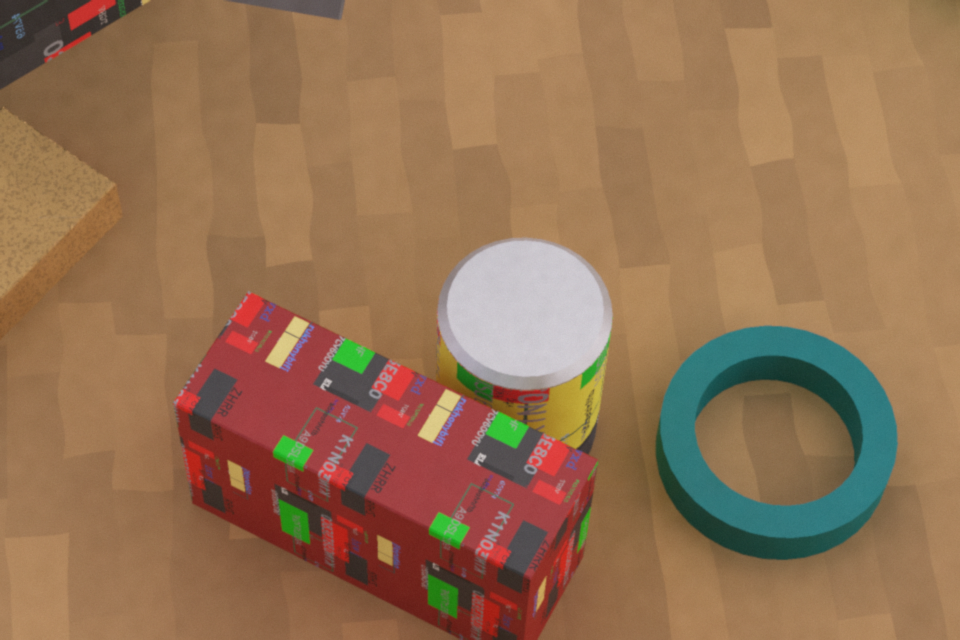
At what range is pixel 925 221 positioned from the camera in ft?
3.783

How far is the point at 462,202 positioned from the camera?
3.779 ft

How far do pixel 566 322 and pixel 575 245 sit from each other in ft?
0.501

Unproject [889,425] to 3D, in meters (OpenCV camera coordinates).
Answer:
(0.185, 0.048, 1.070)

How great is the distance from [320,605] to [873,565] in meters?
0.248

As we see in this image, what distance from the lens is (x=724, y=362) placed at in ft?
3.557

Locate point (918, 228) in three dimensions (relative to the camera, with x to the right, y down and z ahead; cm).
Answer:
(21.3, -4.4, 115.1)

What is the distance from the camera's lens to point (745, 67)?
3.923ft

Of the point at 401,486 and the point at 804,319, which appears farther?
the point at 804,319

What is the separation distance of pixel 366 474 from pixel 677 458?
0.163 m

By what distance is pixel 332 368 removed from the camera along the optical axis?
0.991m

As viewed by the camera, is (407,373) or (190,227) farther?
(190,227)

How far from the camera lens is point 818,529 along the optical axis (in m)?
1.044

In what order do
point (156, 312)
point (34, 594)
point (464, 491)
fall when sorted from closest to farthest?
point (464, 491)
point (34, 594)
point (156, 312)

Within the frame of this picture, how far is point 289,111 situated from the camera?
1.176 m

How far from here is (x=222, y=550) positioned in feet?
3.471

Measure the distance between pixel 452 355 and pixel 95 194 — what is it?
0.728ft
